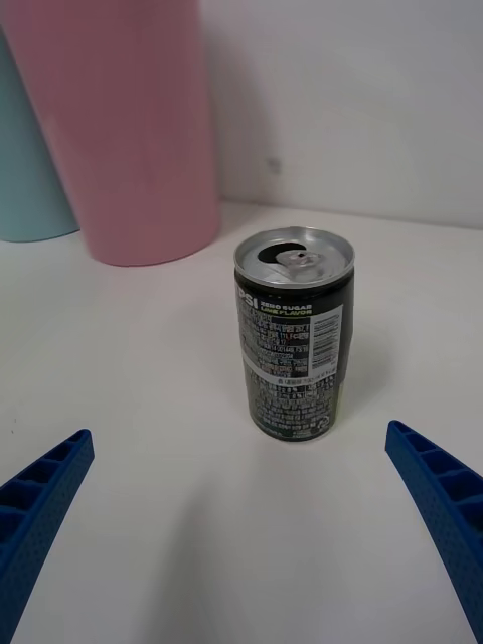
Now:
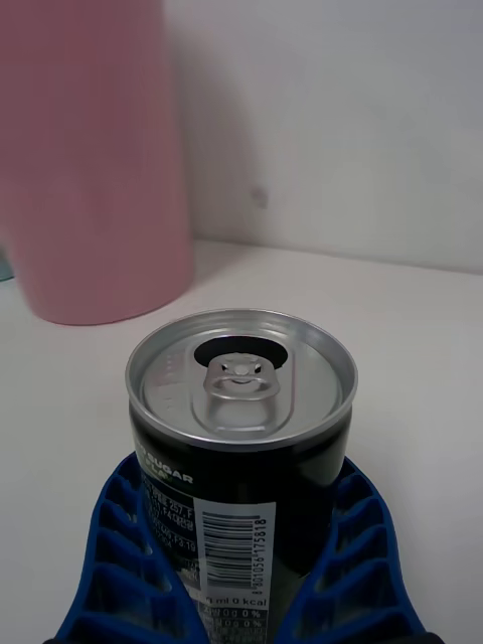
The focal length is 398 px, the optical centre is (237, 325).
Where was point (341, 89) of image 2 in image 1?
[340, 72]
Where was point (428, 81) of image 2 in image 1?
[409, 65]
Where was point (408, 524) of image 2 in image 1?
[367, 379]
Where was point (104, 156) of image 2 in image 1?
[155, 132]
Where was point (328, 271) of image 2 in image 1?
[330, 224]
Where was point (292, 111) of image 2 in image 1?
[300, 91]
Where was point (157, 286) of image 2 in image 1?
[192, 235]
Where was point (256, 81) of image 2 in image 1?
[271, 66]
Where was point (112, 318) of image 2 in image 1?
[158, 260]
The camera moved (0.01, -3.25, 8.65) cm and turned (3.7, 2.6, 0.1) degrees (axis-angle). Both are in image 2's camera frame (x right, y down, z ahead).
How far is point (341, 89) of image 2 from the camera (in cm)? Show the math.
Same point in image 1: (340, 72)
Lens distortion: small
Corrected for the turn = (340, 72) rotated by (-3.7, -2.6, -0.1) degrees = (317, 109)
Disparity in x = 317 − 341 = -24 px
Pixels from centre = 317 − 237 = 80 px
Depth = (focal length × move right − pixels from centre × move ahead) ÷ disparity = (398 × 0.01 − 80 × 8.65) ÷ (-24) = (3.98 − 692) ÷ (-24) = -688.02 ÷ (-24) = 28.7 cm
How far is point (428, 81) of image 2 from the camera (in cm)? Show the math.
Same point in image 1: (409, 65)
Lens distortion: too large to triangulate
Estimated depth ≈ 27.3 cm
